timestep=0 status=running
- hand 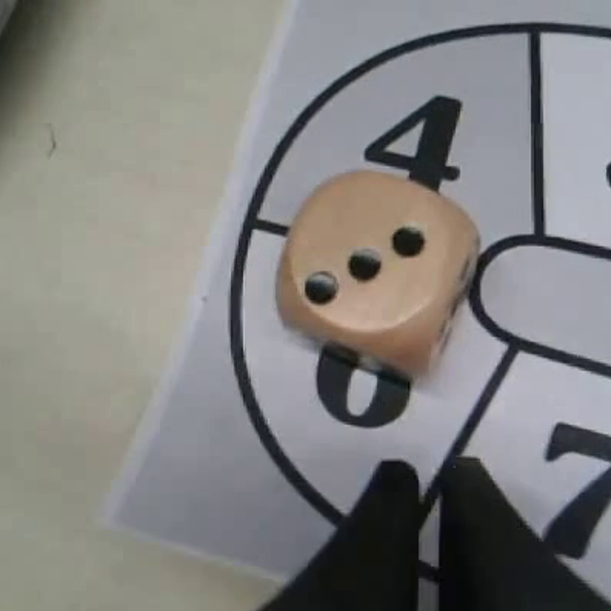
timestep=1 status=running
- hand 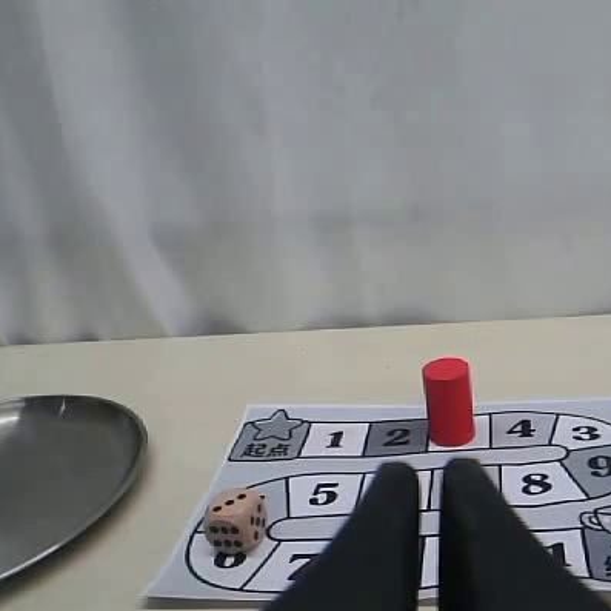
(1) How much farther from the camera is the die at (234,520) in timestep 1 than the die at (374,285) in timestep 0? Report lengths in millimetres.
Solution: 325 mm.
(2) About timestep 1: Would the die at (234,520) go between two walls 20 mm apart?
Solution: No.
